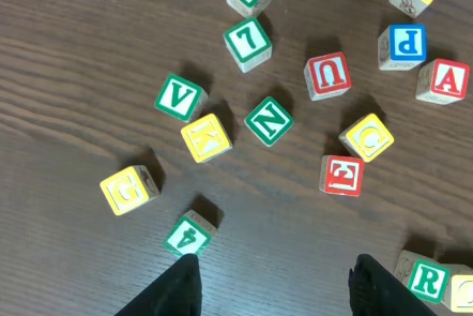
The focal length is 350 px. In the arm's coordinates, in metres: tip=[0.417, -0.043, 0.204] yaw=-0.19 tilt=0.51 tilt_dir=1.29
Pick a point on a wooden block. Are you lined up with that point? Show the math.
Wooden block: pixel (128, 187)
Spot straight below the gripper: (259, 203)
Gap right in the image ≈ -0.102 m
Gap up in the image ≈ 0.013 m
Image right, in the arm's axes = (cos(yaw), sin(yaw)) = (cos(-0.19), sin(-0.19)) = (0.982, -0.189)
Image up, in the arm's axes = (-sin(yaw), cos(yaw)) = (0.189, 0.982)
Move = gap right · image right + gap up · image up = -0.102 · (0.982, -0.189) + 0.013 · (0.189, 0.982) = (-0.098, 0.032) m
Goal = tip + move = (0.417, -0.043) + (-0.098, 0.032) = (0.319, -0.011) m
Length of the move = √((-0.098)² + 0.032²) = 0.103 m
Lined up (within 0.02 m)? 0.103 ≥ 0.02, so no
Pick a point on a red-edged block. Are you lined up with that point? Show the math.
Red-edged block: pixel (326, 70)
Spot straight below the gripper: (259, 203)
Gap right in the image ≈ 0.053 m
Gap up in the image ≈ 0.110 m
Image right, in the arm's axes = (cos(yaw), sin(yaw)) = (cos(-0.19), sin(-0.19)) = (0.982, -0.189)
Image up, in the arm's axes = (-sin(yaw), cos(yaw)) = (0.189, 0.982)
Move = gap right · image right + gap up · image up = 0.053 · (0.982, -0.189) + 0.110 · (0.189, 0.982) = (0.073, 0.098) m
Goal = tip + move = (0.417, -0.043) + (0.073, 0.098) = (0.490, 0.055) m
Length of the move = √(0.073² + 0.098²) = 0.122 m
Lined up (within 0.02 m)? 0.122 ≥ 0.02, so no
